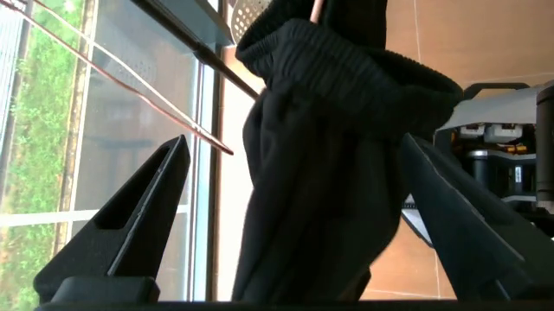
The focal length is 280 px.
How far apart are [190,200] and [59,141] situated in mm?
622

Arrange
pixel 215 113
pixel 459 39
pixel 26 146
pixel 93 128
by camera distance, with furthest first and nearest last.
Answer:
1. pixel 215 113
2. pixel 459 39
3. pixel 93 128
4. pixel 26 146

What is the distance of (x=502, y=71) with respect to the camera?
3.575 ft

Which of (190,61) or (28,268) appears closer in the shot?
(28,268)

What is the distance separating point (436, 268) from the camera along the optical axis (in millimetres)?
1057

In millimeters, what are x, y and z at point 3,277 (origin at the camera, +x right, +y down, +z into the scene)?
(-681, 309, 692)

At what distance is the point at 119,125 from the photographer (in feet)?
3.396

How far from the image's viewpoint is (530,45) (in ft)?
3.533

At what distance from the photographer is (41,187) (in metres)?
0.774

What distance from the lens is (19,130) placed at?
2.374 ft

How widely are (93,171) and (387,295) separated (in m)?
1.170

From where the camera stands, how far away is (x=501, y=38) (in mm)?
1107

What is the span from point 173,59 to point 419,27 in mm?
1118

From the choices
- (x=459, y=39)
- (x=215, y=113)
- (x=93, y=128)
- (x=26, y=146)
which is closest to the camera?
(x=26, y=146)

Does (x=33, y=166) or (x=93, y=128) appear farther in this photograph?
(x=93, y=128)

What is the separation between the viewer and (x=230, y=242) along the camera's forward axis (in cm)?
130.0

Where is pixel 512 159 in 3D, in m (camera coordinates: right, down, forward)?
(0.655, 0.013, 0.771)

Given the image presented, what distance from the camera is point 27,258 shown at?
0.739m

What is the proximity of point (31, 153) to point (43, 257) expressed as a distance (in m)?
0.294

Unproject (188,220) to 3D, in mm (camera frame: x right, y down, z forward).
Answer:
(-416, 313, 1330)

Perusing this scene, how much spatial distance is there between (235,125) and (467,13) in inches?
43.40

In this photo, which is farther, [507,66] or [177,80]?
[177,80]

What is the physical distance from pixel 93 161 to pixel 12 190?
245mm
